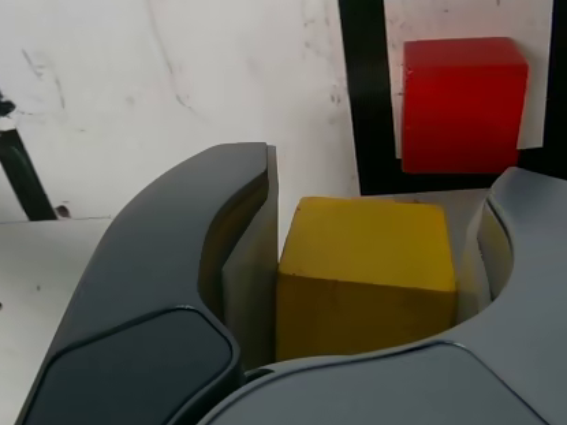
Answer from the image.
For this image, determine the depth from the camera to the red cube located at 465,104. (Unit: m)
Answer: 0.18 m
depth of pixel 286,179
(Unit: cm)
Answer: 26 cm
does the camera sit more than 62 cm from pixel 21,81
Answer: nope
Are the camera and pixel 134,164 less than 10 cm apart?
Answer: nope
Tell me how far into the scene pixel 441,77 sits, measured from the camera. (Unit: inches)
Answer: 7 in
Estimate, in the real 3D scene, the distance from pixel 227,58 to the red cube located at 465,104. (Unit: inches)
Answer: 4 in
